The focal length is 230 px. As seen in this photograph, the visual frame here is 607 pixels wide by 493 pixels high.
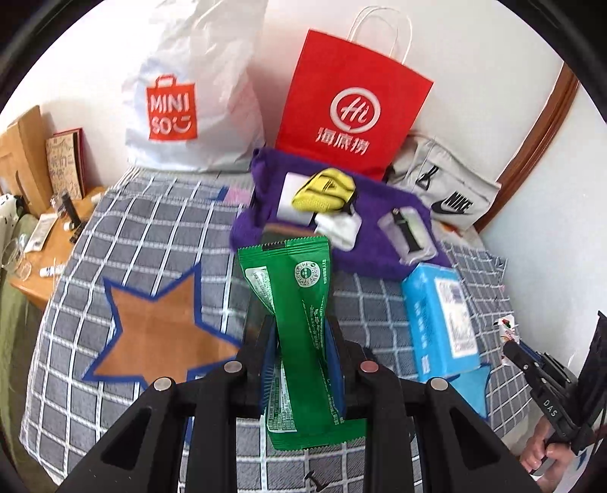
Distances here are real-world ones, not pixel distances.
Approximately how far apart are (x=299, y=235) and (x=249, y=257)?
0.124m

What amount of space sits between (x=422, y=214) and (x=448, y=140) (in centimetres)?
27.0

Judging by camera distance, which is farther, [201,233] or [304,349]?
[201,233]

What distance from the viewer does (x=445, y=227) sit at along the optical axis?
501mm

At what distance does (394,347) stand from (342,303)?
0.304 ft

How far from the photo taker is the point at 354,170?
42.2 cm

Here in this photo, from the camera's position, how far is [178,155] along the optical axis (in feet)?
0.984

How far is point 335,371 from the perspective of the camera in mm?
83

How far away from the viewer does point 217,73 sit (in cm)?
20.2

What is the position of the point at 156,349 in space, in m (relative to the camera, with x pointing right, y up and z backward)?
(-0.145, -0.087, -0.193)

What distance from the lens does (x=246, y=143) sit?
33.6cm

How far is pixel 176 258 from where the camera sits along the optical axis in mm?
259

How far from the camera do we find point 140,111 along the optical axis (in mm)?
229

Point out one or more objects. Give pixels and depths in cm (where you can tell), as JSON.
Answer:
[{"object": "purple towel", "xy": [383, 250], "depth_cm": 36.3}, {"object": "wooden side table", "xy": [55, 248]}, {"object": "green snack packet", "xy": [299, 303], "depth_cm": 11.5}, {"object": "white Miniso bag", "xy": [189, 102], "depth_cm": 22.1}, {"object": "red paper bag", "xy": [352, 110], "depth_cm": 32.2}]

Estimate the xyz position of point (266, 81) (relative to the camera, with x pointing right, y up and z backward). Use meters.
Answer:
(-0.065, 0.359, -0.354)

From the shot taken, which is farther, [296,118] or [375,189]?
[375,189]

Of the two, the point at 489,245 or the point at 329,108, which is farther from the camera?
the point at 489,245

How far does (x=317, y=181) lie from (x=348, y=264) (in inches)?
5.20
